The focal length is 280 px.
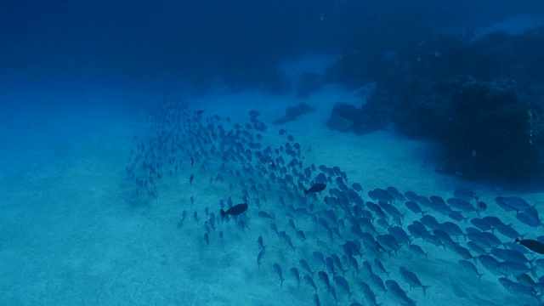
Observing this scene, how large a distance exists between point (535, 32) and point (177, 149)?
29.0 metres

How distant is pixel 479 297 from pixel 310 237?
4.13 metres

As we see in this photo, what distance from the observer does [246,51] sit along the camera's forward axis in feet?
152

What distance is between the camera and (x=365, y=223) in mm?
7090

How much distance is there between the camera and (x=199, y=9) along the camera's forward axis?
248ft

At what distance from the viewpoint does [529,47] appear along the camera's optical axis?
20.2 meters

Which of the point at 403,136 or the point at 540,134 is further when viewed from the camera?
the point at 403,136

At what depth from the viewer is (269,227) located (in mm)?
9195

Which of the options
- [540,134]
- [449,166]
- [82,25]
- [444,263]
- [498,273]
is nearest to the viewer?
[498,273]

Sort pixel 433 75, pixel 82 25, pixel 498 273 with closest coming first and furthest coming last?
pixel 498 273 → pixel 433 75 → pixel 82 25

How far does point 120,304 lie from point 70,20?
8360 centimetres

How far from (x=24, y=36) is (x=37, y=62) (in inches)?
393

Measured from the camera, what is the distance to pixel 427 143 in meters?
14.1

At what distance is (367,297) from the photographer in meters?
5.38

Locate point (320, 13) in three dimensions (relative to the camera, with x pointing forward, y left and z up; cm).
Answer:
(5778, -997, 2851)

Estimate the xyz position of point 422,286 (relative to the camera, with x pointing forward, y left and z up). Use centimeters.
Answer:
(601, -318, -284)

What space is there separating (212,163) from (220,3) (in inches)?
2958

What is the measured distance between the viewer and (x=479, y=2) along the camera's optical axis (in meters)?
52.6

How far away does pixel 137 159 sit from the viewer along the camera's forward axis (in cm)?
1460

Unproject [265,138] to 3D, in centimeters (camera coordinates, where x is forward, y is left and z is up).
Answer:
(1833, 41, 96)

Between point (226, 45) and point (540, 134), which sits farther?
point (226, 45)

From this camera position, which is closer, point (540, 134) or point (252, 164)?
point (540, 134)

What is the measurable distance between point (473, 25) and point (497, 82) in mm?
36233
